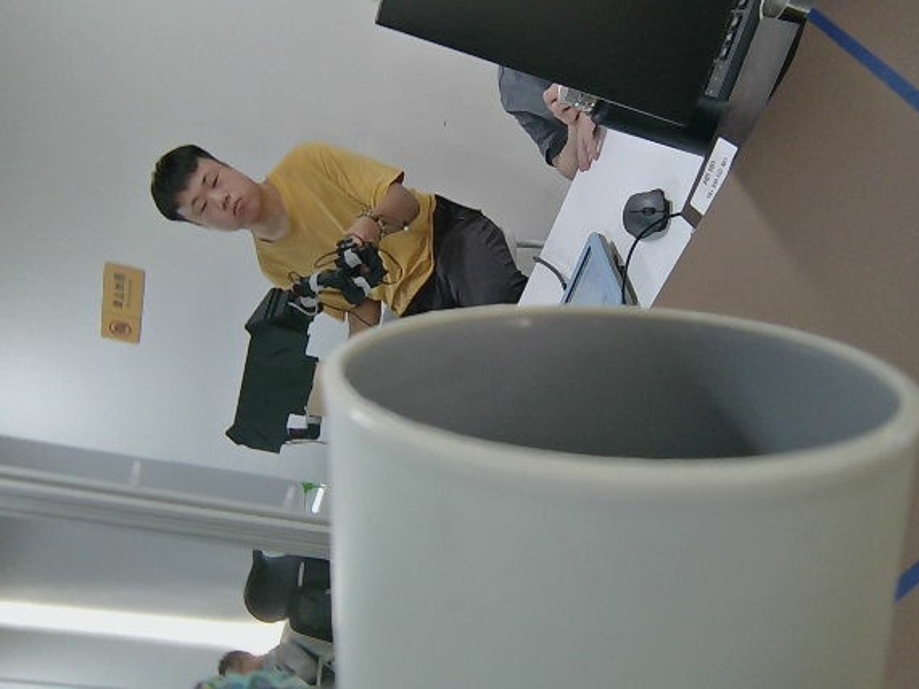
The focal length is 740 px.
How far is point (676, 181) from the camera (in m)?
1.05
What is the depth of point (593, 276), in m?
1.20
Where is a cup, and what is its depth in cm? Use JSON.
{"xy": [588, 496], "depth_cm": 7.5}
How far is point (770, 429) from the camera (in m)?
0.13
